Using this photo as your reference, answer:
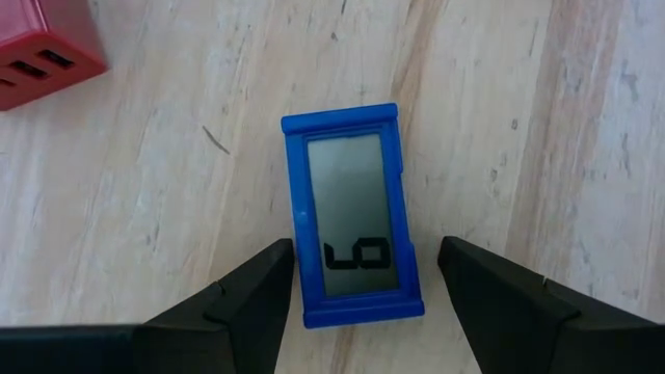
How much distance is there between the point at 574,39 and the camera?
0.09 m

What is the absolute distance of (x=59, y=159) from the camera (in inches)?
4.16

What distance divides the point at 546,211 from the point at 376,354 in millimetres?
65

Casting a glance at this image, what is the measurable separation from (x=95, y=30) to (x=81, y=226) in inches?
2.42

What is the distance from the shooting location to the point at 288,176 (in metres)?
0.09

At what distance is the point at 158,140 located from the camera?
0.338 feet

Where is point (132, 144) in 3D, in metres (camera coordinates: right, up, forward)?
(-0.063, 0.014, 0.104)

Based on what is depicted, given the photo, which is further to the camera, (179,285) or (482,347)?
(179,285)

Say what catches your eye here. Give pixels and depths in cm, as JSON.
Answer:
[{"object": "blue counter", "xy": [353, 213], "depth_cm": 9.5}]

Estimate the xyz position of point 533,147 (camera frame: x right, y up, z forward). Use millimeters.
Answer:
(56, 12, 95)

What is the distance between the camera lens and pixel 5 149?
0.350ft

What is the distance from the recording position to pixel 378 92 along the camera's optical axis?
0.321 feet

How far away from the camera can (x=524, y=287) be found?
70 mm

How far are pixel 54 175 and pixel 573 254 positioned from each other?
0.523 ft

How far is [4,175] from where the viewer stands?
107 mm

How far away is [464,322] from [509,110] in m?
0.06
